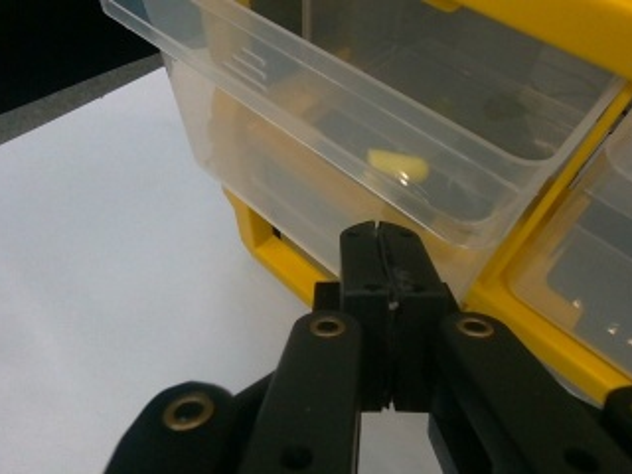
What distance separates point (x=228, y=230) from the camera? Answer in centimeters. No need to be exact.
Its depth is about 30 cm.
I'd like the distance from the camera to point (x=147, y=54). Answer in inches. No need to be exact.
It's about 48 in away.
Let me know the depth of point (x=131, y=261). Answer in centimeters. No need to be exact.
29 cm or so.
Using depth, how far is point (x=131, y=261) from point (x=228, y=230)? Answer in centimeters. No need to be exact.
Approximately 7 cm.
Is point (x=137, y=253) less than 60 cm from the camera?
yes
